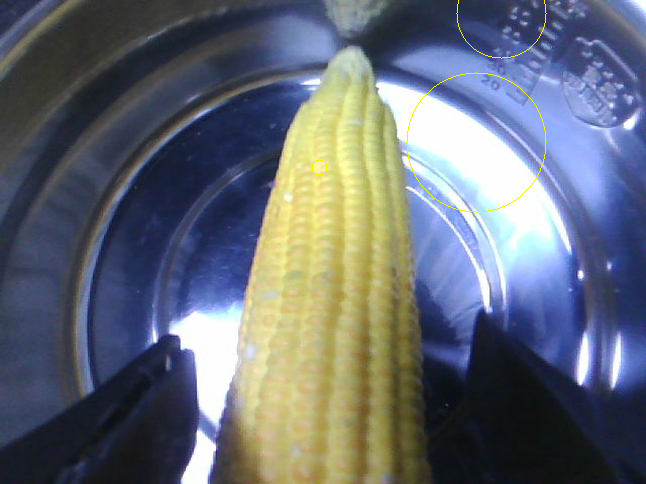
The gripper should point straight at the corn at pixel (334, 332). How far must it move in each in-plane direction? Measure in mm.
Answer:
right 0, up 16
